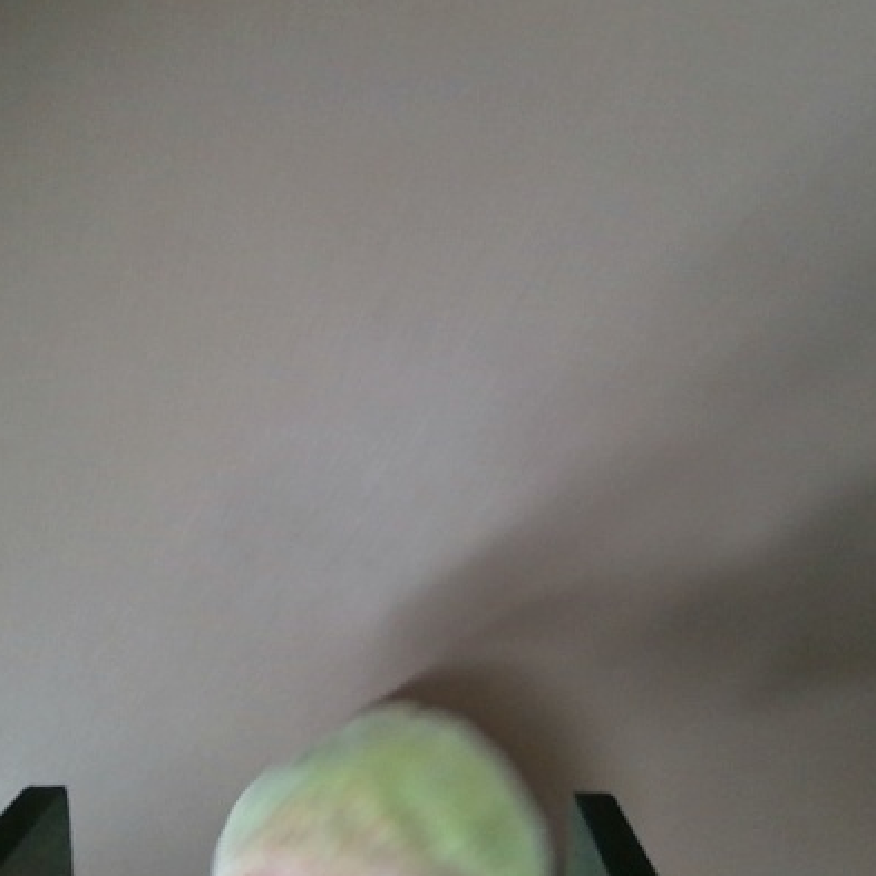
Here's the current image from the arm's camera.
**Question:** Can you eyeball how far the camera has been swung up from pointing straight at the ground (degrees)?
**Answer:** 15

